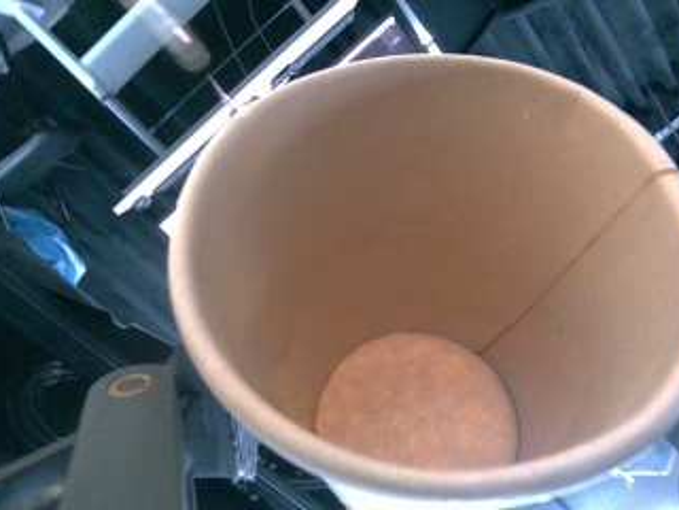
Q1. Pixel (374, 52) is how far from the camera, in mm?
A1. 1748 mm

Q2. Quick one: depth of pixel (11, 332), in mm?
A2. 1144 mm

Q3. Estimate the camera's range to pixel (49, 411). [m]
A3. 1.093 m

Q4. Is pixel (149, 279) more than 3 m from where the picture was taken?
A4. no

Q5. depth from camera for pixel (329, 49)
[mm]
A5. 1790 mm

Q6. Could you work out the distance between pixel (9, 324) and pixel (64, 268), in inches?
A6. 24.6 in

